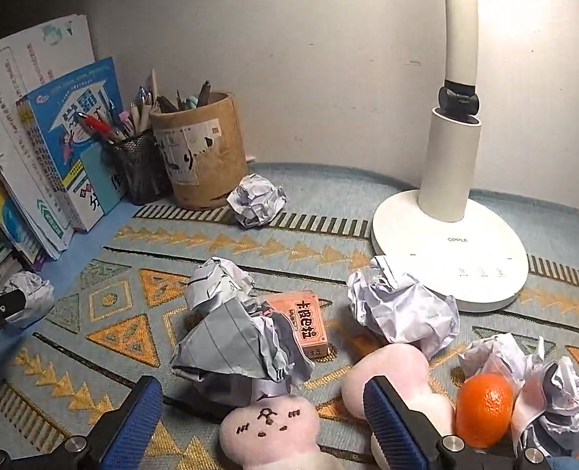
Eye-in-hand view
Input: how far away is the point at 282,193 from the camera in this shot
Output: 0.320m
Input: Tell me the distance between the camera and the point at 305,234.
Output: 0.294m
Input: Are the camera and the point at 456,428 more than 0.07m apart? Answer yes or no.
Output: Yes
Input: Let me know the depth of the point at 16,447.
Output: 0.126m
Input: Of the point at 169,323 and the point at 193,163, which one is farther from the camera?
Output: The point at 193,163
